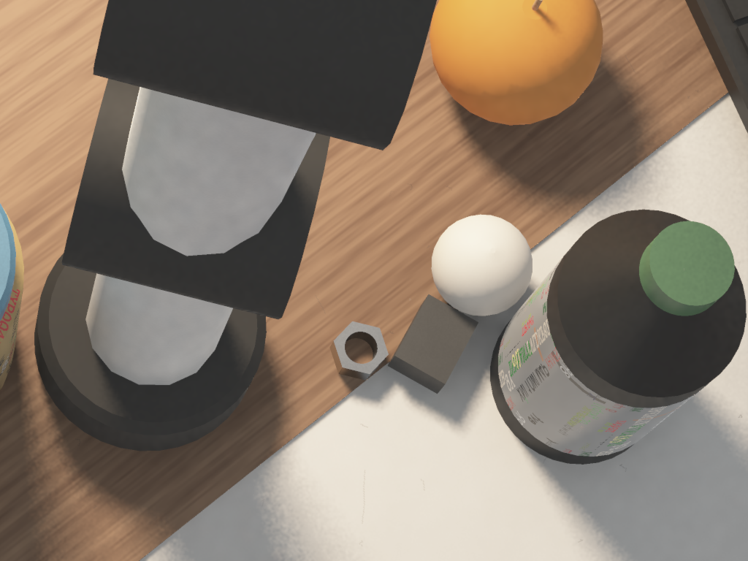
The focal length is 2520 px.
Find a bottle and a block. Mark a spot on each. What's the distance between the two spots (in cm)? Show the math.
Bottle: at (619, 336), depth ≈ 87.9 cm
Block: at (433, 344), depth ≈ 98.1 cm
Difference in the image plane ≈ 6.2 cm
Depth difference = 98.1 − 87.9 = 10.2 cm
Distance = √(difference in the image plane² + depth difference²) = √(6.2² + 10.2²) = 11.9 cm
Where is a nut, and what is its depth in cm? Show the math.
Position in the image: (367, 336)
Edges: (338, 372), (379, 328)
Size in pixels = √((379 − 338)² + (372 − 328)²) = 60 px
Actual size ≈ 2.4 cm
Distance from the camera = focal length × actual size ÷ size in pixels = 2520 × 2.4 ÷ 60 = 100.8 cm
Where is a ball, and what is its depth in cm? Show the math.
Position in the image: (481, 265)
Edges: (432, 265), (532, 265)
Size in pixels = 532 − 432 = 100 px
Actual size ≈ 3.9 cm
Distance from the camera = focal length × actual size ÷ size in pixels = 2520 × 3.9 ÷ 100 = 98.3 cm
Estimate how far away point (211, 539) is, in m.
0.962
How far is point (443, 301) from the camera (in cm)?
100.4
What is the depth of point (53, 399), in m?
0.958
